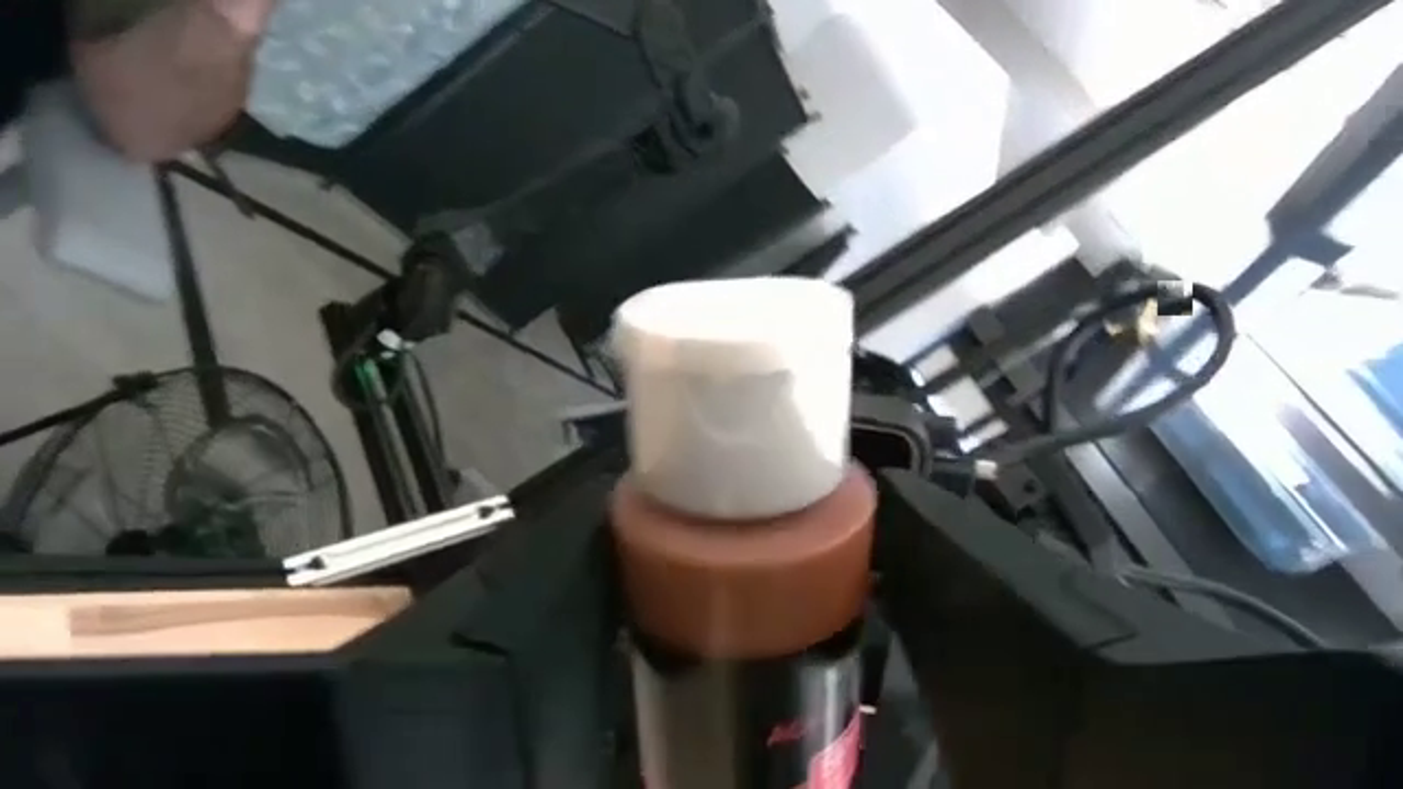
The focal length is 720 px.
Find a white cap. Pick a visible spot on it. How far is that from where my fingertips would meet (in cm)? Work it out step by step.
Where the fingertips would meet: at (767, 510), depth: about 10.9 cm
White cap: at (733, 347), depth: about 8.0 cm
Ahead = object depth - fingertip depth = 8.0 - 10.9 = -2.9 cm
Right of the fingertips: about -0.7 cm
Down from the fingertips: about -2.3 cm
Total distance = sqrt(ahead^2 + right^2 + down^2) = sqrt((-2.9)^2 + (-0.7)^2 + (-2.3)^2) = 3.8 cm
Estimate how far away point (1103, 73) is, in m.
2.657
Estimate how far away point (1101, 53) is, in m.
2.615
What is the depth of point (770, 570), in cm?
8.2
